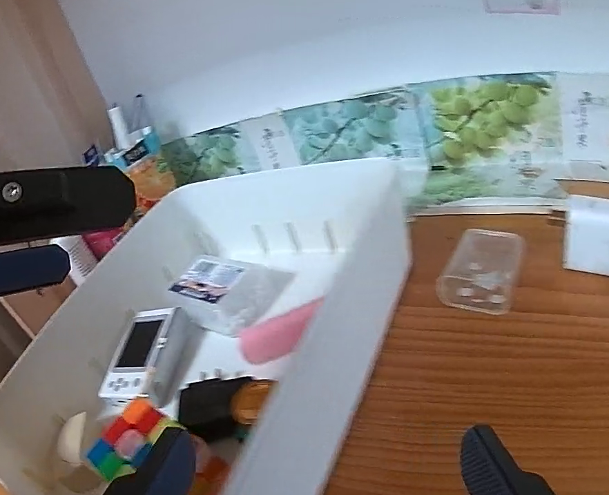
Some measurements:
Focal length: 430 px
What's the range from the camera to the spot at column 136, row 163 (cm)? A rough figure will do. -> ~51 cm
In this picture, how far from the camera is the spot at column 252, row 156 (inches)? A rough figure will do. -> ~22 in
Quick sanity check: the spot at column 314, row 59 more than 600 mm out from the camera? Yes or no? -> No
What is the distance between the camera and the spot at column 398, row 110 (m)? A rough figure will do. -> ~0.43 m
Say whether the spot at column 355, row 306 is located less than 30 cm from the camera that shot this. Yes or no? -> Yes
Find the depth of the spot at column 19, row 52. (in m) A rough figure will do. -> ~0.43 m
